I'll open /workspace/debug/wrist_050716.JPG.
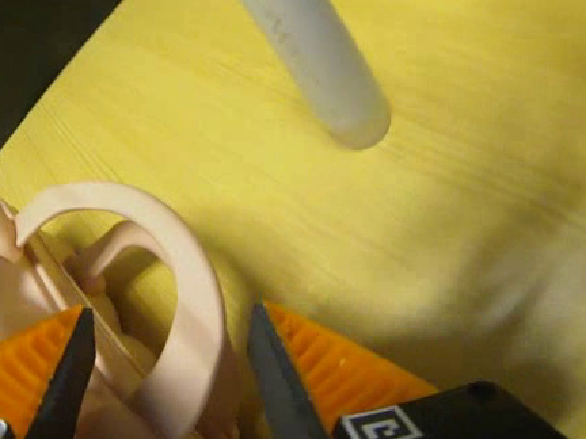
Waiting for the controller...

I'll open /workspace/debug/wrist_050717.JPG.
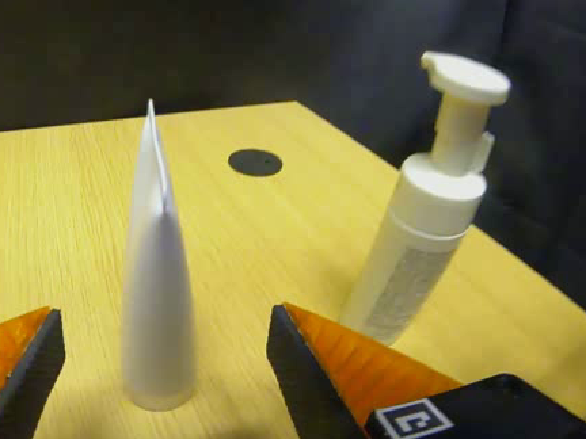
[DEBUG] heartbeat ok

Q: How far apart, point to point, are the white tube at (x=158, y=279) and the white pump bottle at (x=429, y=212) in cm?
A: The estimated distance from the white pump bottle at (x=429, y=212) to the white tube at (x=158, y=279) is 11.8 cm.
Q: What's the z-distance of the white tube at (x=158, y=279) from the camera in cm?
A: From where the picture was taken, the white tube at (x=158, y=279) is about 13.1 cm away.
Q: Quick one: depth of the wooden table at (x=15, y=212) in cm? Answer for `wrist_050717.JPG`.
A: The z-distance from the camera to the wooden table at (x=15, y=212) is 28.8 cm.
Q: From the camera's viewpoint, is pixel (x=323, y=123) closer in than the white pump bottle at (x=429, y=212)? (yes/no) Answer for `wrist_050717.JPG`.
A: No
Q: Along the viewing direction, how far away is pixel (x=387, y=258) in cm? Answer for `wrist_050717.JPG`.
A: Pixel (x=387, y=258) has a depth from the camera of 21.3 cm.
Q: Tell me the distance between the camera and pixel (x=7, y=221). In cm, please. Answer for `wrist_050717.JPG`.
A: The distance from the camera to pixel (x=7, y=221) comes out to 27.7 cm.
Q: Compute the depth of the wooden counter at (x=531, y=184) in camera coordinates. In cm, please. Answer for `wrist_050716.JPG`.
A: Along the camera's viewing axis, the wooden counter at (x=531, y=184) is 20.2 cm out.
